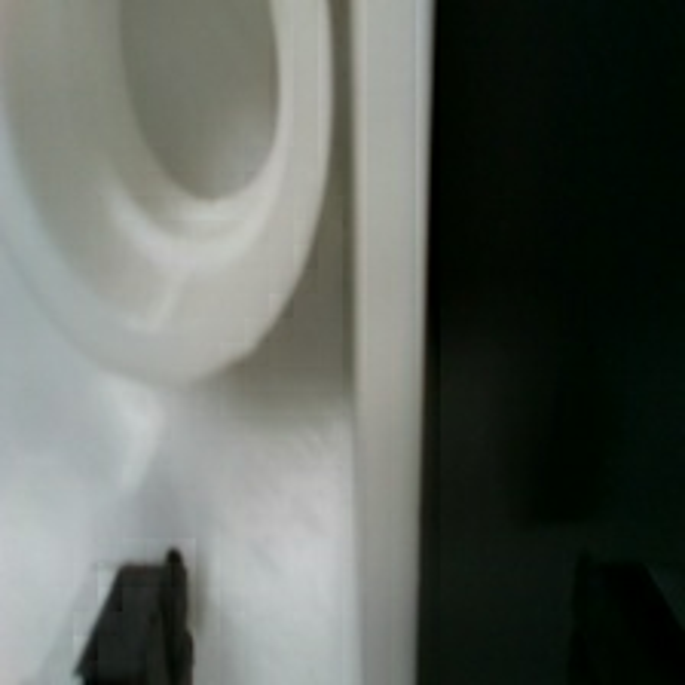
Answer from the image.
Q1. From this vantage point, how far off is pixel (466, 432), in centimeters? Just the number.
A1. 7.5

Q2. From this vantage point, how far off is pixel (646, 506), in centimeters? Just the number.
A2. 8.8

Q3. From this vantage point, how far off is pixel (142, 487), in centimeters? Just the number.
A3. 8.4

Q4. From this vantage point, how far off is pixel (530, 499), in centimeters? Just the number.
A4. 7.7

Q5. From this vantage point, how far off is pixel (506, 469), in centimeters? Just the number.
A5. 7.7

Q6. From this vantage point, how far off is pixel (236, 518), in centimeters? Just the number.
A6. 8.6

